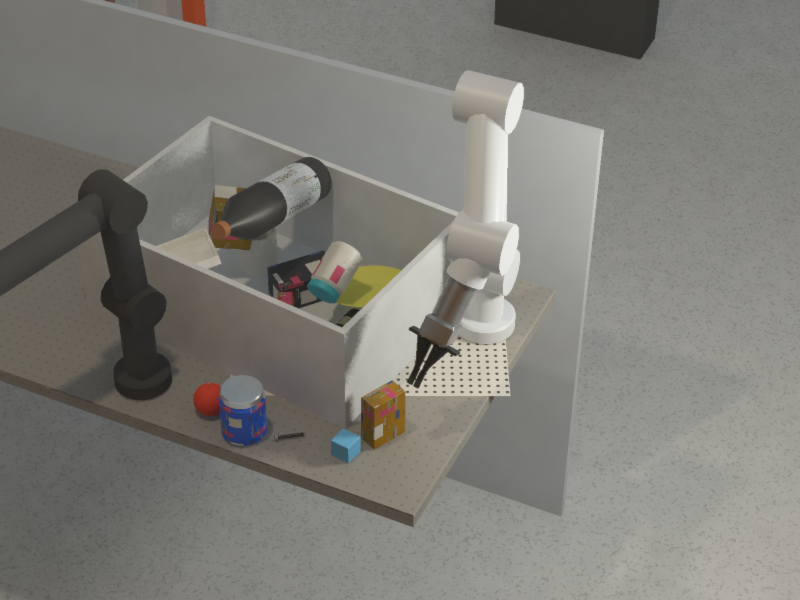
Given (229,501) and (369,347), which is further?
(229,501)

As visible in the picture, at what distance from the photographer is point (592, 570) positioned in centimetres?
370.6

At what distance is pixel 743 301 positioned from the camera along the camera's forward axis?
443.9cm

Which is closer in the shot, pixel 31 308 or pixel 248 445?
pixel 248 445

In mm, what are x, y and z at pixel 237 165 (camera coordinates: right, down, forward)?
(-325, -269, 3294)

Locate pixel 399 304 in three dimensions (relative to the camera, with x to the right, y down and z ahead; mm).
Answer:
(-1, 8, 2917)

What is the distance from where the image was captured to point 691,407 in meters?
4.118

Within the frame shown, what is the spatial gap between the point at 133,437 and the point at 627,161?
1.786m

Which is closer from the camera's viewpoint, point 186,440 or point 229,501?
point 186,440

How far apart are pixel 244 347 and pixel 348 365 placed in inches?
8.88

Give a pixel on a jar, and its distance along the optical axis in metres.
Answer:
(242, 410), 2.819 metres

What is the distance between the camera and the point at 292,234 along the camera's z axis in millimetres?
3315

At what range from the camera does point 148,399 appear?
116.71 inches

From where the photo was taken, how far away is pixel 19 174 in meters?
3.496

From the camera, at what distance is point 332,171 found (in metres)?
3.148

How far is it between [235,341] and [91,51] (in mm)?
977

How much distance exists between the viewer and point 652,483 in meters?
3.915

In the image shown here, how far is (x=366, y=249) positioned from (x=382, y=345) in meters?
0.349
